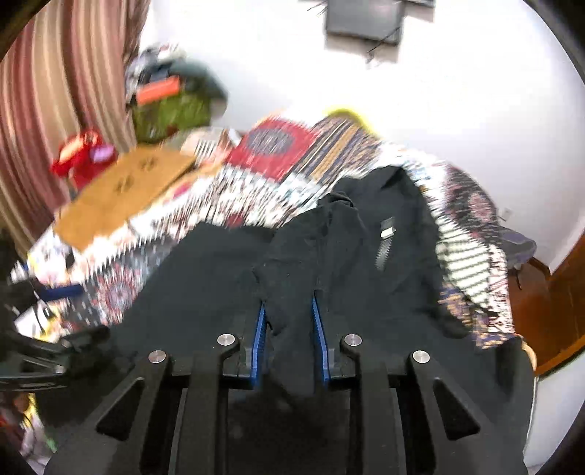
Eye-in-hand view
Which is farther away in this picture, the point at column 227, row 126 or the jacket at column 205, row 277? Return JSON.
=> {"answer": "point at column 227, row 126"}
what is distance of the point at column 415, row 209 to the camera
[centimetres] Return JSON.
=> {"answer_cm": 34.1}
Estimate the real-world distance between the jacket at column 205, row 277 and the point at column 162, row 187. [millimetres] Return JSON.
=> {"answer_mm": 466}
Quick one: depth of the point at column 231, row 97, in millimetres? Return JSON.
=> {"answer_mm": 1353}
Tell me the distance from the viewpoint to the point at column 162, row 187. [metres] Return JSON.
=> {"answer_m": 0.593}
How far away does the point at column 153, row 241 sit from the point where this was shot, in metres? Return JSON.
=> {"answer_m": 0.316}
